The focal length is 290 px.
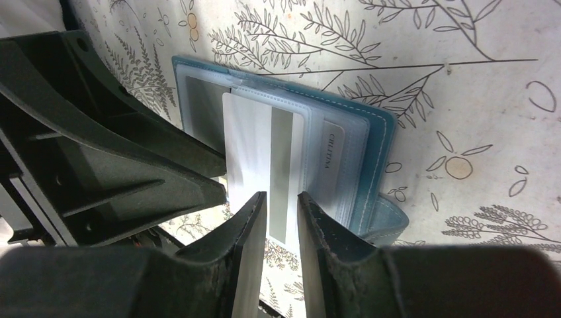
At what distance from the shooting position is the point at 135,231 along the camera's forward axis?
0.516ft

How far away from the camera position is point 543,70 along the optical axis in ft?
0.273

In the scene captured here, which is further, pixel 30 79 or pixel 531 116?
pixel 30 79

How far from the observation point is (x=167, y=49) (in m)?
0.209

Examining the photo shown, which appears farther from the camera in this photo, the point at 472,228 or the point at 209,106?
the point at 209,106

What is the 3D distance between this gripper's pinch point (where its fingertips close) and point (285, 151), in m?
0.024

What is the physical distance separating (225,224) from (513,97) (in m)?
0.102

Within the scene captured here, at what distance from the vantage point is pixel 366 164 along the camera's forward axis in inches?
5.00

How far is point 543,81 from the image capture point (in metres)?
0.084

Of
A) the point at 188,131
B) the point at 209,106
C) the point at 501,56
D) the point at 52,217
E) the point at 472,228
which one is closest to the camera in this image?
the point at 501,56

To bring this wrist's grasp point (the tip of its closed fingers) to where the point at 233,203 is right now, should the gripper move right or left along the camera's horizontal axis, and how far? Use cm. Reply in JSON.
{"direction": "left", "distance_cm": 3.3}

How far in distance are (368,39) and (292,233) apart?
0.109 metres

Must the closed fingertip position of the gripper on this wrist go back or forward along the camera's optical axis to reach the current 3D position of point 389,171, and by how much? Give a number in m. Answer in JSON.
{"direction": "back", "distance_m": 0.022}

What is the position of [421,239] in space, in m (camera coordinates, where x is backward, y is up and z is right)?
(-0.130, -0.035, 0.063)

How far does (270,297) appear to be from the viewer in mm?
245

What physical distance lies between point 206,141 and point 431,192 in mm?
143

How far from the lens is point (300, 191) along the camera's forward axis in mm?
151

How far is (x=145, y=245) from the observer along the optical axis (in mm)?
425

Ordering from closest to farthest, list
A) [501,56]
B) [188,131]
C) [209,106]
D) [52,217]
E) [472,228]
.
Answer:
[501,56], [472,228], [52,217], [209,106], [188,131]

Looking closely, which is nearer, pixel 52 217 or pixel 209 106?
pixel 52 217

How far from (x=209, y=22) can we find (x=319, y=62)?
0.264 feet

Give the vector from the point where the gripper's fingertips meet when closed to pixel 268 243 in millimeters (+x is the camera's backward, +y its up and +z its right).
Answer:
(-66, -43, -10)

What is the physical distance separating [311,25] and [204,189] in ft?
0.332

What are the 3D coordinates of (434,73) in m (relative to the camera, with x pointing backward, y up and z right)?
(-0.102, 0.032, 0.054)

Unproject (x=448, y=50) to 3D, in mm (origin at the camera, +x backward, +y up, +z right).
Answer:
(-97, 38, 56)

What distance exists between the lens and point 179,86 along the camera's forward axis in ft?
0.644

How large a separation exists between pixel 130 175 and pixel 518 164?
170 mm
